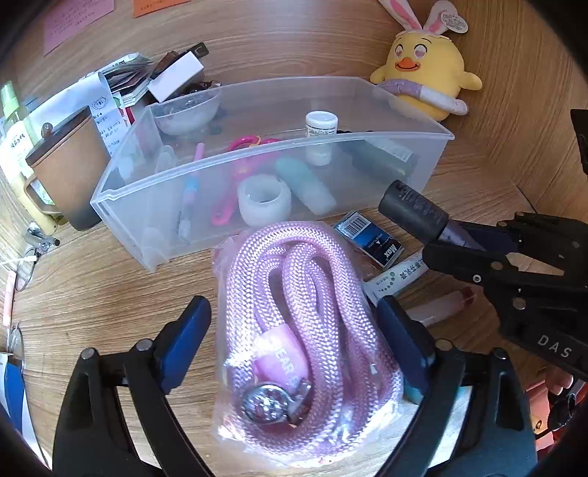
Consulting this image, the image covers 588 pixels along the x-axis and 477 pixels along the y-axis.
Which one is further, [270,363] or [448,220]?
[448,220]

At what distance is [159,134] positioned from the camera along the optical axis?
0.668 feet

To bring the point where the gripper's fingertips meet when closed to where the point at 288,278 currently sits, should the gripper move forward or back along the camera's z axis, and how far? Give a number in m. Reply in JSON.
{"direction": "back", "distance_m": 0.024}

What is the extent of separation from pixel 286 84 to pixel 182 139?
136 millimetres

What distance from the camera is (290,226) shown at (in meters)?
0.119

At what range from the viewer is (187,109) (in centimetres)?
19.5

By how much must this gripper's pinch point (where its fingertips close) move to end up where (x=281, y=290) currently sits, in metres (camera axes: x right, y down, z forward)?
(-0.006, -0.010, -0.027)

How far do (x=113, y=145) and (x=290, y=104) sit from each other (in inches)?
8.93

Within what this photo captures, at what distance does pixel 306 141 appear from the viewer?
0.363 feet

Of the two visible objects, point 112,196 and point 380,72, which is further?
point 380,72

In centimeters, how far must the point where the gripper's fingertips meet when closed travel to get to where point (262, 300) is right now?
4.1

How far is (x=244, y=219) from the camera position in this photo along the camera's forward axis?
14.6 centimetres

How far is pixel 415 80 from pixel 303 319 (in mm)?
354

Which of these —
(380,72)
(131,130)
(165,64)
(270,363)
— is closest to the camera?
(270,363)

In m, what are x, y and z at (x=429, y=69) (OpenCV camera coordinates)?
(0.200, -0.249, 0.217)

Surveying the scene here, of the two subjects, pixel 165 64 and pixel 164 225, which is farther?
pixel 165 64

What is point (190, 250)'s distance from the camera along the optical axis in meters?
0.152

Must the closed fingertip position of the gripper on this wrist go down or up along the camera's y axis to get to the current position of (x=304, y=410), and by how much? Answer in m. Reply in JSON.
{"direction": "down", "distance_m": 0.032}

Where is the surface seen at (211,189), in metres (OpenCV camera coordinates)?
(-0.045, -0.026, 0.115)

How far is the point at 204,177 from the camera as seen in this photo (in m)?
0.106

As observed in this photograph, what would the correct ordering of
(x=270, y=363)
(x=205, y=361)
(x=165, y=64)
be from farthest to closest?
(x=165, y=64), (x=205, y=361), (x=270, y=363)

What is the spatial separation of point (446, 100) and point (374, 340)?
0.330 meters

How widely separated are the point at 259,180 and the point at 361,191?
0.080m

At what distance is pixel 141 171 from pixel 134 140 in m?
0.028

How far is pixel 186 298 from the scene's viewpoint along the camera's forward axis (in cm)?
13.6

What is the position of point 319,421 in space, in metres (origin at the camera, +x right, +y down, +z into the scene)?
(0.009, 0.068, 0.062)

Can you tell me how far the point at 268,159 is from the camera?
0.369 feet
